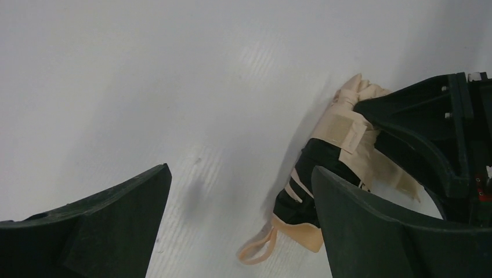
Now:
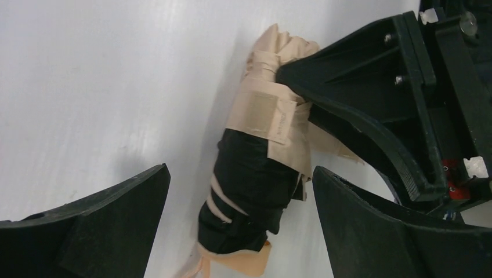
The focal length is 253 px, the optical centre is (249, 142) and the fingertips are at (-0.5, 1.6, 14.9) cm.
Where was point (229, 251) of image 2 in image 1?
[296, 222]
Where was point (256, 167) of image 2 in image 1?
[329, 166]
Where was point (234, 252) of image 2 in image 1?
[300, 223]
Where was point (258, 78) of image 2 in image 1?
[341, 107]
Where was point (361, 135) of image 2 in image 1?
[417, 157]
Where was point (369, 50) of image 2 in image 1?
[429, 95]
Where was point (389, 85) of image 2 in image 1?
[439, 120]
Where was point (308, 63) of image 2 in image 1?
[380, 100]
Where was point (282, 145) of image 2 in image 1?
[351, 154]
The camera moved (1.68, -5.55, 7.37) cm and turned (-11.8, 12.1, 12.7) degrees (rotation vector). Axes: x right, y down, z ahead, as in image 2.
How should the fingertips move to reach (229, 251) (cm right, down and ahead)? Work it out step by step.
In image 1: (296, 222)
Lens distortion: small
With the camera's turn undone = (296, 222) rotated by (11.8, -12.1, -12.7) degrees = (251, 161)
Shift in y = 161 - 251 = -90 px
Pixels from centre = 161 - 142 = 19 px
Depth = (focal length · move down - pixels from centre · move ahead) / shift = (253 · (-5.55) - 19 · 7.37) / (-90) = (-1404.15 - 140.03) / (-90) = -1544.18 / (-90) = 17.2 cm
Right of the camera = (x - centre x) · depth / focal length = (229 - 249) · 17.2 / 253 = -1.4 cm
Down from the camera = (y - centre y) · depth / focal length = (251 - 142) · 17.2 / 253 = 7.4 cm
Offset = (right, down, depth) - fingertips = (-1.4, 7.4, 17.2) - (-0.5, 1.6, 14.9) = (-0.9, 5.8, 2.3) cm
Between the fingers? no
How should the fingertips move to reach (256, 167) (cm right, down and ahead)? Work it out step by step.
In image 1: (329, 166)
Lens distortion: small
With the camera's turn undone = (329, 166) rotated by (11.8, -12.1, -12.7) degrees = (271, 102)
Shift in y = 102 - 167 = -65 px
Pixels from centre = 102 - 142 = -40 px
Depth = (focal length · move down - pixels from centre · move ahead) / shift = (253 · (-5.55) - (-40) · 7.37) / (-65) = (-1404.15 - (-294.8)) / (-65) = -1109.35 / (-65) = 17.1 cm
Right of the camera = (x - centre x) · depth / focal length = (256 - 249) · 17.1 / 253 = 0.5 cm
Down from the camera = (y - centre y) · depth / focal length = (167 - 142) · 17.1 / 253 = 1.7 cm
Offset = (right, down, depth) - fingertips = (0.5, 1.7, 17.1) - (-0.5, 1.6, 14.9) = (1.0, 0.1, 2.2) cm
Between the fingers? maybe
